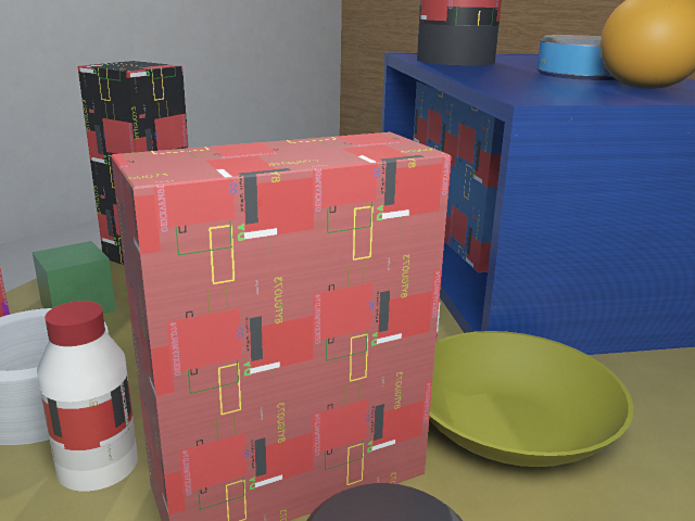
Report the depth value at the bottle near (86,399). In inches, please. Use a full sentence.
Along the camera's viewing axis, the bottle near (86,399) is 14.2 inches out.

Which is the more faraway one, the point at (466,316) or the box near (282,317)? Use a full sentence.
Of the point at (466,316) and the box near (282,317), the more remote from the camera is the point at (466,316).

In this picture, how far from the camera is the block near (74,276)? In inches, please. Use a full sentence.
The depth of the block near (74,276) is 22.1 inches.

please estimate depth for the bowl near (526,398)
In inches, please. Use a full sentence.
The bowl near (526,398) sits 18.6 inches from the camera.

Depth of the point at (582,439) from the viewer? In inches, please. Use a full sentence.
Relative to the camera, the point at (582,439) sits at a depth of 16.7 inches.

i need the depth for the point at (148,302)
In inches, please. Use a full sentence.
The camera depth at the point at (148,302) is 11.0 inches.

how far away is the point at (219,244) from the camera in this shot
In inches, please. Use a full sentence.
The point at (219,244) is at a depth of 11.2 inches.

